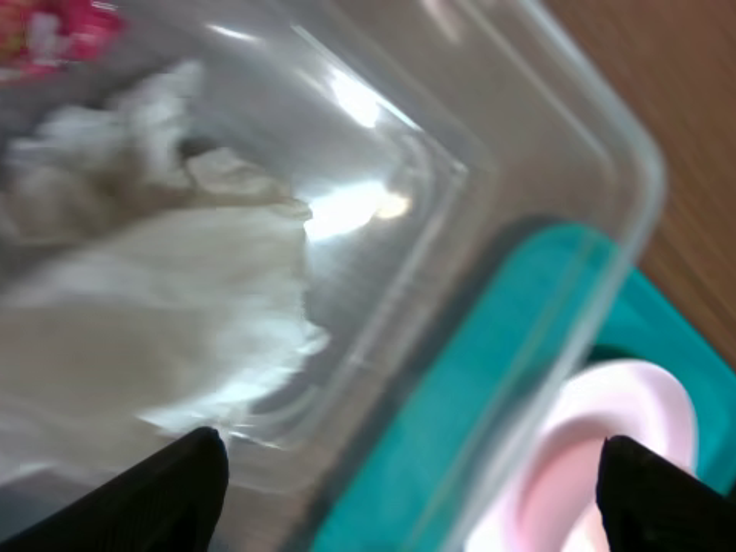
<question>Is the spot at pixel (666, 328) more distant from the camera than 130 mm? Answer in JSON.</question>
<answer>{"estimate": true}</answer>
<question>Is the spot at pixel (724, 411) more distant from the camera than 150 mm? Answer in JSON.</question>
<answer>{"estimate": true}</answer>
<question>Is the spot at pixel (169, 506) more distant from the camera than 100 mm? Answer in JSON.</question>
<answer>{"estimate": false}</answer>
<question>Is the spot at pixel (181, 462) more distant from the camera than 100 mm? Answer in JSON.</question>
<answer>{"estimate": false}</answer>
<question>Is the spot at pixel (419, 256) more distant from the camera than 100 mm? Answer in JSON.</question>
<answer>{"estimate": true}</answer>
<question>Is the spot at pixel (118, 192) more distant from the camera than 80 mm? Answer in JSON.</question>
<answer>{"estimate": true}</answer>
